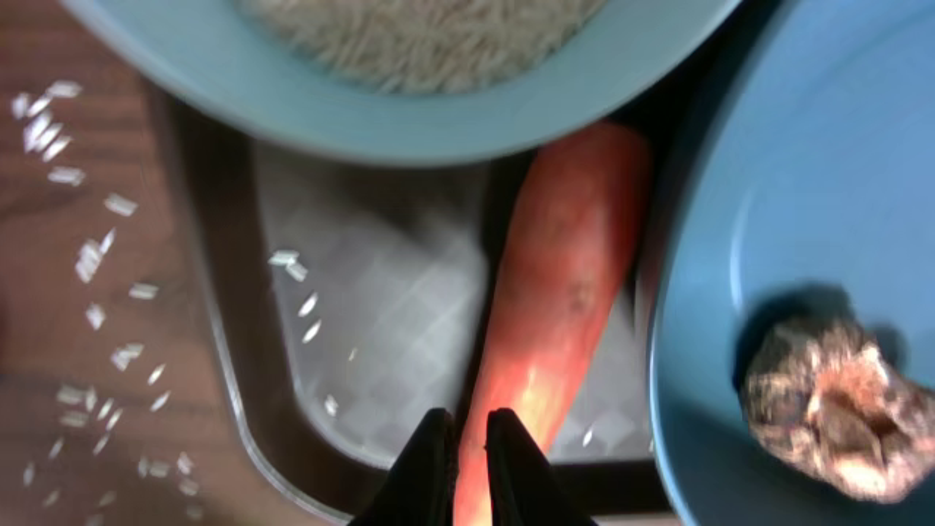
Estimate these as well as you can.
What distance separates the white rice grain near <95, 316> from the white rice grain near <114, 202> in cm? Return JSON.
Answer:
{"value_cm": 3.7}
